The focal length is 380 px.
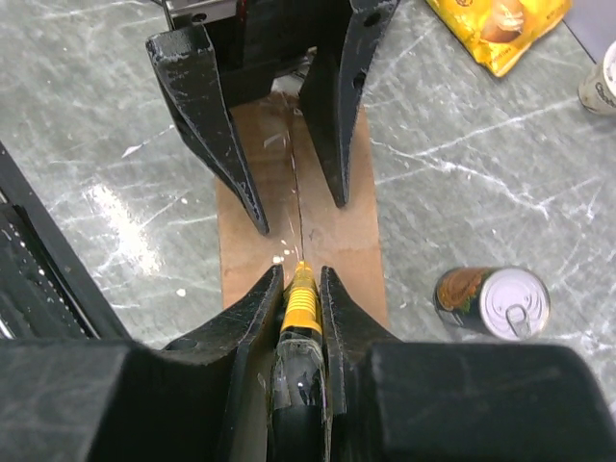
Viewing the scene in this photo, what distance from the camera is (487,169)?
0.492m

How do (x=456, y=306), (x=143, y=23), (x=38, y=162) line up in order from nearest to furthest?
1. (x=456, y=306)
2. (x=38, y=162)
3. (x=143, y=23)

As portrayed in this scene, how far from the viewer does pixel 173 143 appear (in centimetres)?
45.2

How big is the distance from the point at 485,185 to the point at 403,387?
511 mm

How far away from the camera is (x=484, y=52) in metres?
0.489

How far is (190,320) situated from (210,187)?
157mm

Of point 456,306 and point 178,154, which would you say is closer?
point 456,306

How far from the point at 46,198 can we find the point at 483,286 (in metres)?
0.484

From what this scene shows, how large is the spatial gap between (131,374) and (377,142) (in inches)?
18.59

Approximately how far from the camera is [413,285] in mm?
465

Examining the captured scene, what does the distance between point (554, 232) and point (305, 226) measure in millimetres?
410

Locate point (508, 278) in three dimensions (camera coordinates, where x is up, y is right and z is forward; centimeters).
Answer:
(-4.9, 18.9, 36.7)

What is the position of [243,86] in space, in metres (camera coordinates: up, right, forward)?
(0.079, -0.039, 0.208)

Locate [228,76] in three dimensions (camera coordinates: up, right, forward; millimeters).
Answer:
(77, -44, 190)

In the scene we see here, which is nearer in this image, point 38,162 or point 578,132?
point 38,162

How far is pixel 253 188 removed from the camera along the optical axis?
205 millimetres

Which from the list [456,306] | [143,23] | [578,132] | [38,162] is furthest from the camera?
[578,132]

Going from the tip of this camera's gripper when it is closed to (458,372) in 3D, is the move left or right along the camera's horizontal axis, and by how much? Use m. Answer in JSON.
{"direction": "right", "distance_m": 0.017}

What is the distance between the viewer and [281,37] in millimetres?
173

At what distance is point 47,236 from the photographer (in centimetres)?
42.9

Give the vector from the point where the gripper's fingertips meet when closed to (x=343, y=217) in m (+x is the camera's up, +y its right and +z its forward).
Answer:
(0.026, 0.023, 0.093)

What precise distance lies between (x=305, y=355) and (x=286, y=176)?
170 millimetres

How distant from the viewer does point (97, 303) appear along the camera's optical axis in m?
0.426

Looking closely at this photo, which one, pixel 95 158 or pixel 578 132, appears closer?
pixel 95 158

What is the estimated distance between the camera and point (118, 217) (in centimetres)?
43.6

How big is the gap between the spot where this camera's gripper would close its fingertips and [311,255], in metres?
0.088

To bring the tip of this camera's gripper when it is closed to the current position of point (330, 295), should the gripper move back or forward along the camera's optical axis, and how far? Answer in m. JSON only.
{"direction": "back", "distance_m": 0.040}
